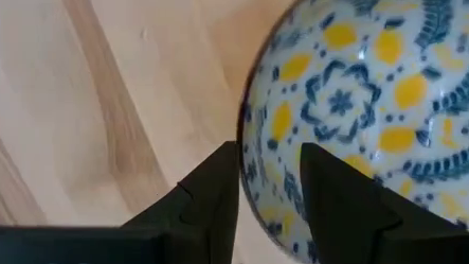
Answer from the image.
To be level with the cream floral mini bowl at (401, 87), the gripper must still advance 6 cm.
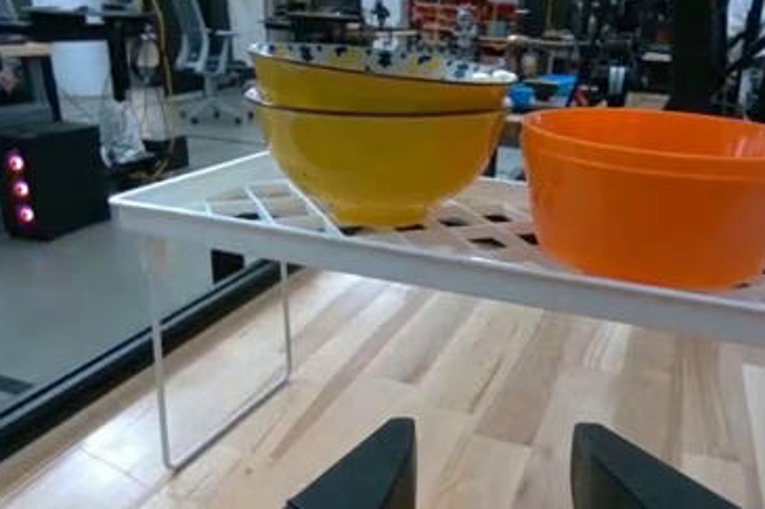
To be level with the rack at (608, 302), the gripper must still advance 14 cm.
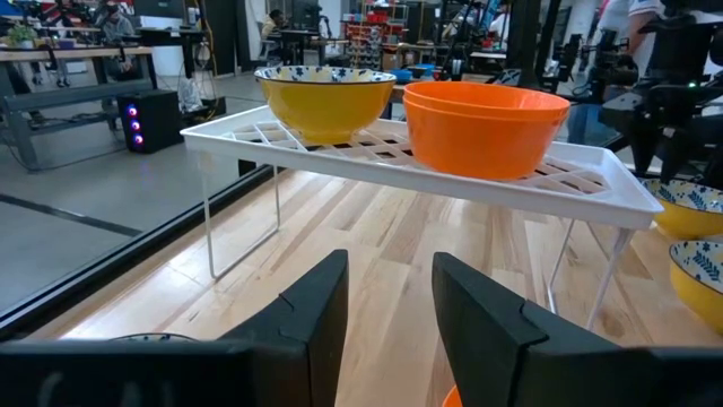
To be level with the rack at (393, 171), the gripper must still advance 15 cm.
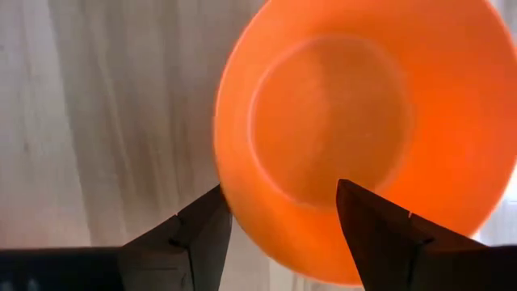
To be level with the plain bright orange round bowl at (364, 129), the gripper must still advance 4 cm.
